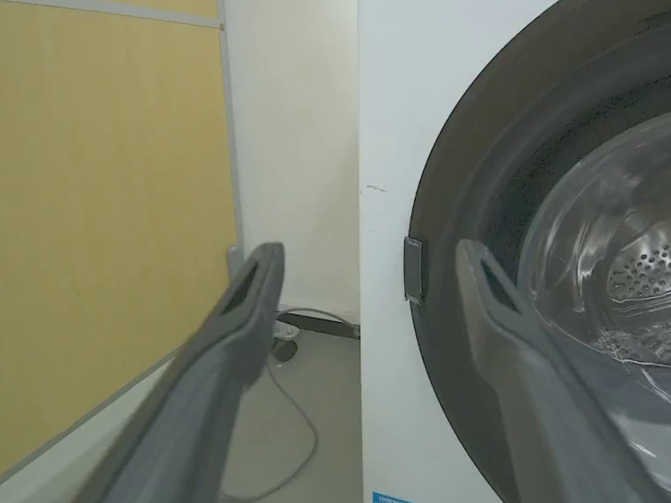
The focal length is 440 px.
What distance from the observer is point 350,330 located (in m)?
1.16

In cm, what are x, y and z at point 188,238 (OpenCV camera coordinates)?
(-32.9, -3.0, 101.9)

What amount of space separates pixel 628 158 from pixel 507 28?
146 millimetres

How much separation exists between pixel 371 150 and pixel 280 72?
69.2 centimetres

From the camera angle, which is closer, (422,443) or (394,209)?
(394,209)

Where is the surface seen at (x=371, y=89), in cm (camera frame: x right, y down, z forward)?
(3.2, -14.4, 38.1)

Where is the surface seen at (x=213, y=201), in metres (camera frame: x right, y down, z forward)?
(-0.291, -0.122, 1.077)

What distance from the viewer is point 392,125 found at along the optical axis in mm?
386

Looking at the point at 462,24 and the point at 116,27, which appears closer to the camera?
the point at 462,24

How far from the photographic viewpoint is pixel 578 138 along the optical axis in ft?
1.07

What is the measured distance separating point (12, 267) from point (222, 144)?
0.52 metres

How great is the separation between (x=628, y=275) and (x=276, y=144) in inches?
33.03

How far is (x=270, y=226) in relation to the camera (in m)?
1.16

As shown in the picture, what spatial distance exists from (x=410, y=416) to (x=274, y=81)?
0.80 m

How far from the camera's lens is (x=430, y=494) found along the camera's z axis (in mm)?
530

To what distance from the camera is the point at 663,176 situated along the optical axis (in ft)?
1.12

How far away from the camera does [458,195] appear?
35.9 cm

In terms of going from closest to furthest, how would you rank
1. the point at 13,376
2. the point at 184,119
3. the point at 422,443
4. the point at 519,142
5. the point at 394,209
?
1. the point at 519,142
2. the point at 394,209
3. the point at 422,443
4. the point at 13,376
5. the point at 184,119

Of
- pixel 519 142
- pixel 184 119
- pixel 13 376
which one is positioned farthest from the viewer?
pixel 184 119

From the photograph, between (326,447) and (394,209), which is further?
(326,447)

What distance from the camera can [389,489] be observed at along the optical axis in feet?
1.82

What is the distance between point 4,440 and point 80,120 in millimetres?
517

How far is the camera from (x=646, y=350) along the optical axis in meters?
0.41
